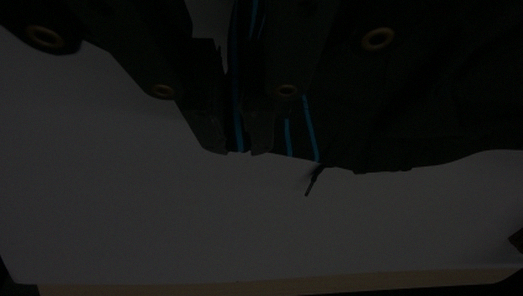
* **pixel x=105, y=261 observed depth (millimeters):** 232
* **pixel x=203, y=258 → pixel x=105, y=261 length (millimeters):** 84
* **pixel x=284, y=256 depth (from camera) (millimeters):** 285
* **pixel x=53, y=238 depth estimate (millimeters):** 204
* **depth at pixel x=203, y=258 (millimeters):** 257
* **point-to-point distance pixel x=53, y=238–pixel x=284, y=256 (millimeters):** 206
